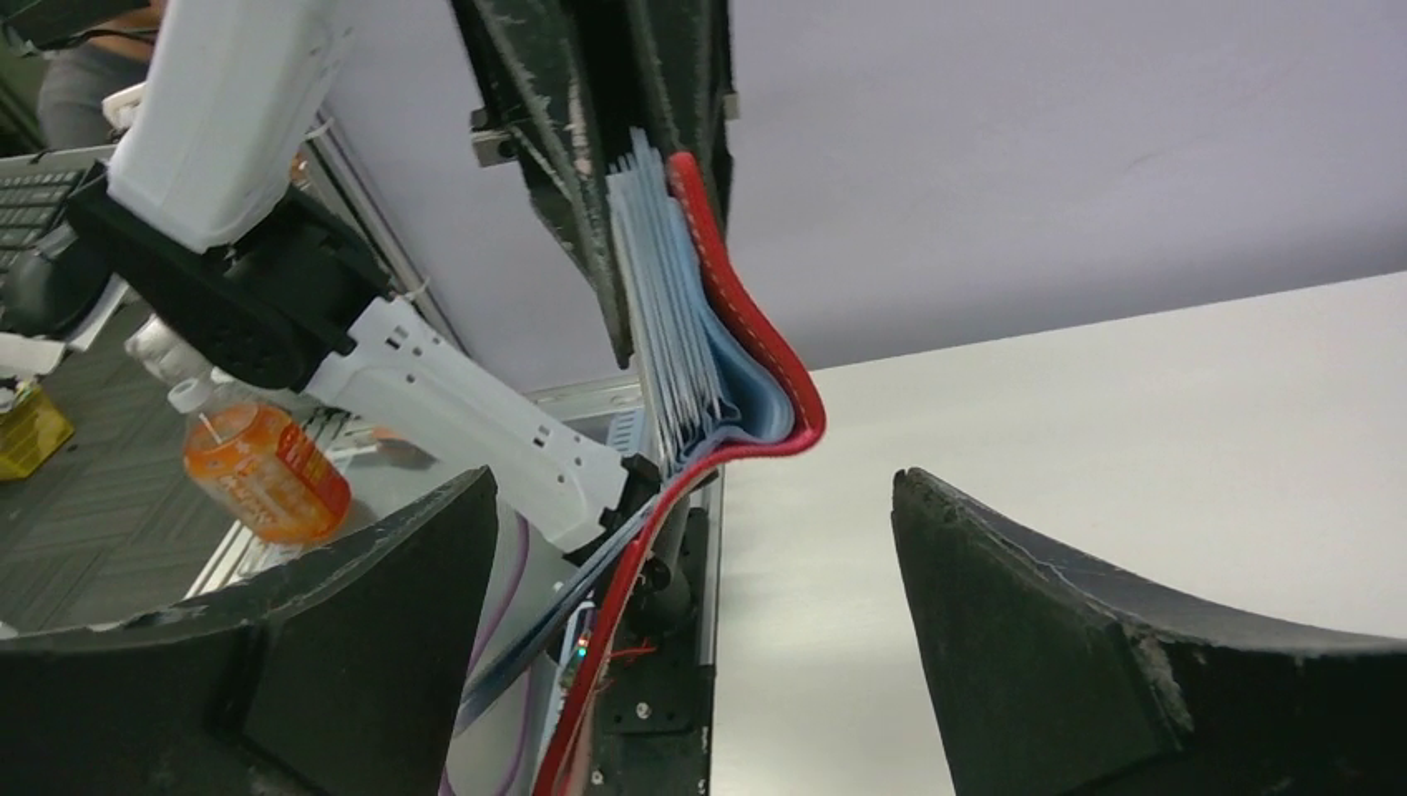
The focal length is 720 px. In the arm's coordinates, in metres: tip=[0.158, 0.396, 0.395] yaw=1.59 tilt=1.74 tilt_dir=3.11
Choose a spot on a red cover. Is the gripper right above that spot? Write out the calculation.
Red cover: at (730, 299)
Spot straight below the gripper: (692, 481)
Offset right in the image ≈ 0.016 m
Offset up in the image ≈ 0.009 m
Image right, in the arm's axes = (cos(yaw), sin(yaw)) = (cos(1.59), sin(1.59)) = (-0.019, 1.000)
Image up, in the arm's axes = (-sin(yaw), cos(yaw)) = (-1.000, -0.019)
Move = offset right * image right + offset up * image up = 0.016 * (-0.019, 1.000) + 0.009 * (-1.000, -0.019) = (-0.009, 0.016) m
Target = tip + move = (0.158, 0.396) + (-0.009, 0.016) = (0.149, 0.412) m
Length of the move = sqrt((-0.009)^2 + 0.016^2) = 0.018 m
Lined up (within 0.02 m)? 0.018 < 0.02, so yes
